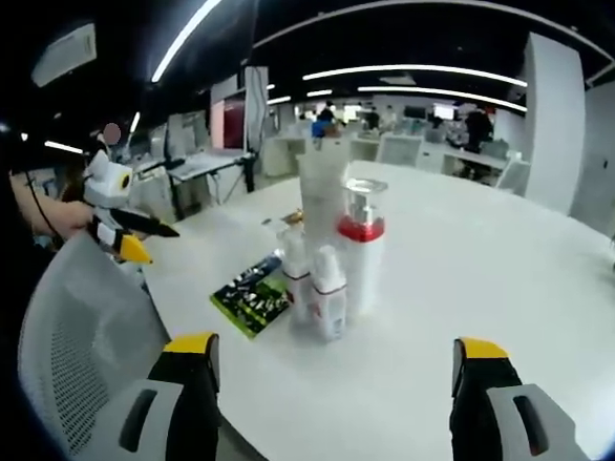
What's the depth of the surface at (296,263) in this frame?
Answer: 210 millimetres, roughly.
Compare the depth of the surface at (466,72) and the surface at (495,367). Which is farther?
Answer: The surface at (466,72).
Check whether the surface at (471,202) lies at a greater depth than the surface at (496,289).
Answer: Yes.
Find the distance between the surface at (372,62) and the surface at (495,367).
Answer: Best guess: 5189 millimetres.
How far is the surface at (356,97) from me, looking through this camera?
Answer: Maybe 4126 millimetres.
